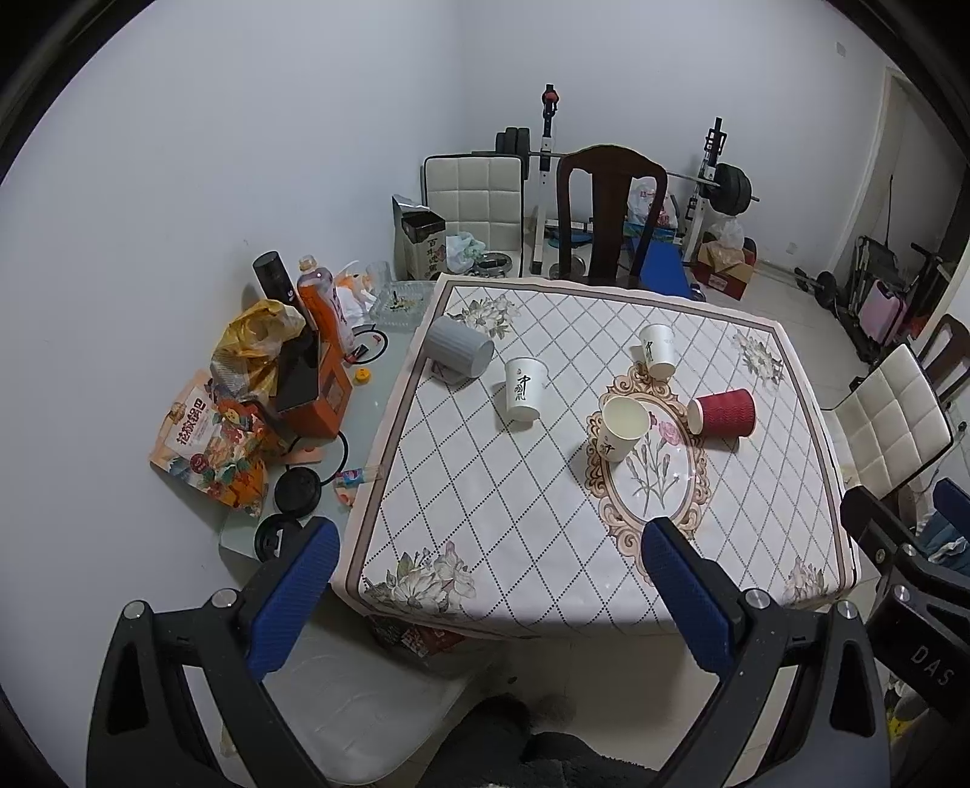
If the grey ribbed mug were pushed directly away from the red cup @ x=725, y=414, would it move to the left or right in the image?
left
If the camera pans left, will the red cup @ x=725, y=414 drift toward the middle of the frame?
no
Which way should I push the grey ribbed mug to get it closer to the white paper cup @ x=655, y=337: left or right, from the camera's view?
right
